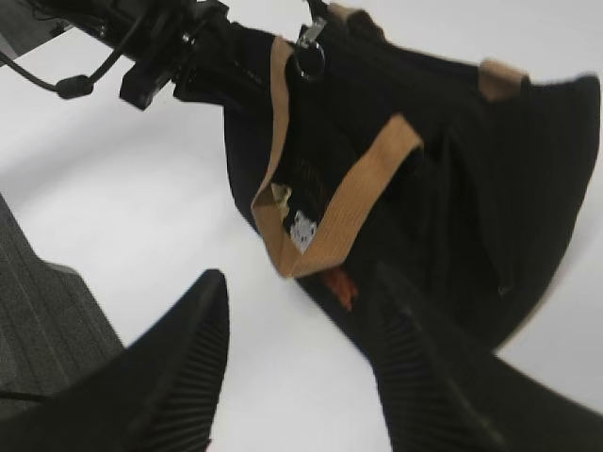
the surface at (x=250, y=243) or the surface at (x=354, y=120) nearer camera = The surface at (x=354, y=120).
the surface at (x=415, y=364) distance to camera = 0.08 m.
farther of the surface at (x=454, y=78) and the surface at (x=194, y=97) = The surface at (x=194, y=97).
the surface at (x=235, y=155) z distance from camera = 0.41 m.
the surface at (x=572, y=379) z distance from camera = 0.33 m.
